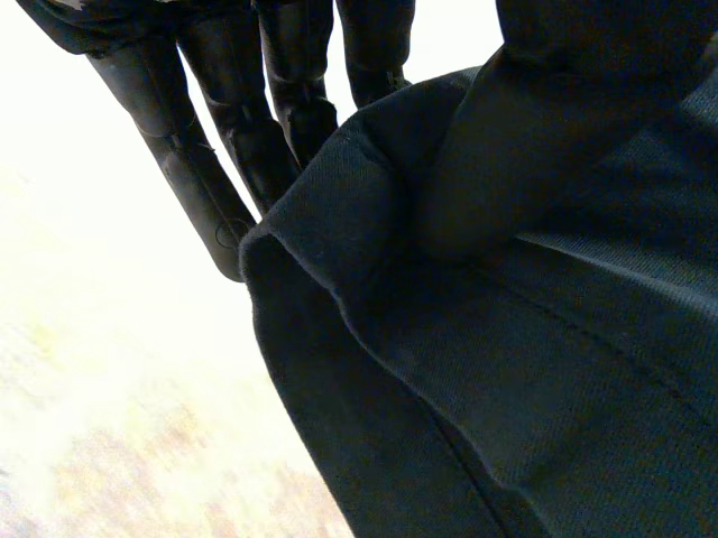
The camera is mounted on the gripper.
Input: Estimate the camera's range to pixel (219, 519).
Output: Approximately 535 millimetres.
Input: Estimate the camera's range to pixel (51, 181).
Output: Approximately 588 millimetres.
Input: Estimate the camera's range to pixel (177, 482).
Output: Approximately 534 millimetres.
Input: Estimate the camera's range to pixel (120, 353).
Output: Approximately 555 millimetres.
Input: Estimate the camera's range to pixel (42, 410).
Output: Approximately 520 millimetres.
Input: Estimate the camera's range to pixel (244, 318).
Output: Approximately 602 millimetres.
